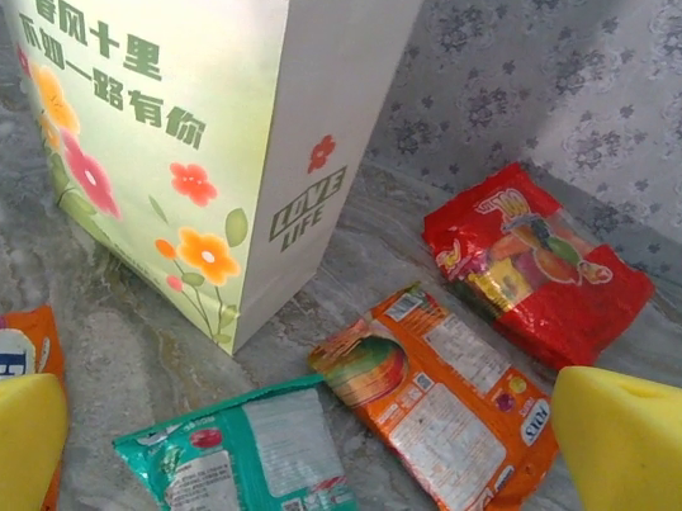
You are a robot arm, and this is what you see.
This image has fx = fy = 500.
If you stood in front of the camera looking at it, would the orange packet at (x=462, y=416) be on your left? Return JSON.
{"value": "yes"}
For an observer opposite the camera and looking at it, does the orange packet at (x=462, y=416) appear to the left of the teal packet at (x=256, y=450)? Return JSON.
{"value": "yes"}
If the teal packet at (x=256, y=450) is struck on the side facing toward the red packet at (x=554, y=289), which way does it get knocked from the camera's view, right or left? Return JSON.
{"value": "left"}
To extend this photo's scene beyond the gripper, continuing away from the red packet at (x=554, y=289), should I add canvas on the right or left edge? Return JSON.
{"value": "left"}
Turning the picture 90 degrees anticlockwise into portrait, which half would hold the bag at (x=208, y=72), the bottom or top? Return JSON.
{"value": "bottom"}
